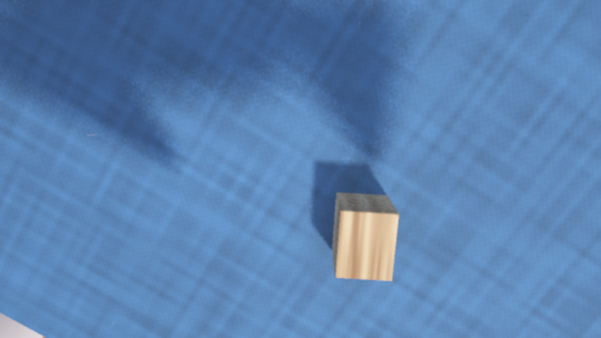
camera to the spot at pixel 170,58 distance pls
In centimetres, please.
14.9 cm.

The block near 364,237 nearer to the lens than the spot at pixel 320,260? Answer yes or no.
Yes.

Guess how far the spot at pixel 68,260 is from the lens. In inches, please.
6.6 in.

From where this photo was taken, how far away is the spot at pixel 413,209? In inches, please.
6.3 in.

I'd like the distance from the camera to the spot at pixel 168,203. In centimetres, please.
16.1 cm.

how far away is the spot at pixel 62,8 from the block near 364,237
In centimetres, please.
13.3 cm.

